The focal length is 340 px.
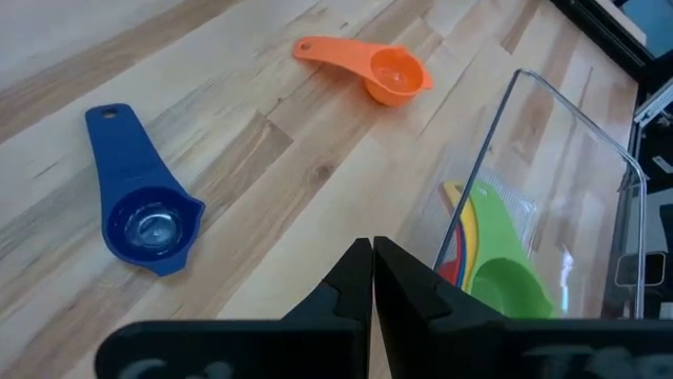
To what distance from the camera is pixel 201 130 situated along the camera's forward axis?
0.880 ft

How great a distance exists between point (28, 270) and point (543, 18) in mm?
714

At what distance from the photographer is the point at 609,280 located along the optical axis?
1.254ft

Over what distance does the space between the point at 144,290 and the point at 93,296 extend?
0.028 metres

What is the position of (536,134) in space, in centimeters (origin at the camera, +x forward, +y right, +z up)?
(43.6, 25.4, 7.6)

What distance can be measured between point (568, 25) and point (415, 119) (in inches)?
17.28

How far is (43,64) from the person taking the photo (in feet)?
0.790

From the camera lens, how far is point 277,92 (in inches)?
12.11

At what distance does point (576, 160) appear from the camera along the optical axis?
44.8cm

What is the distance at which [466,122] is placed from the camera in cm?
39.1

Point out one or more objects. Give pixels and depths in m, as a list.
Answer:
- dark blue cup (142, 200): 0.220 m
- orange cup (373, 68): 0.344 m
- green cup (505, 274): 0.260 m
- basket (573, 137): 0.467 m

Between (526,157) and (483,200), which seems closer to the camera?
(483,200)

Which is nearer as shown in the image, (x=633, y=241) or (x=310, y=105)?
(x=310, y=105)

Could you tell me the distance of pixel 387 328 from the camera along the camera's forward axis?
85 mm

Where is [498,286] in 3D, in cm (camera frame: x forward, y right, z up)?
(26.9, 12.7, -7.4)

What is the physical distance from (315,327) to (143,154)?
0.237 m

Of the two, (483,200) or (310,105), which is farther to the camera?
(310,105)

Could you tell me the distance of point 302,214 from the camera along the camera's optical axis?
0.276 meters
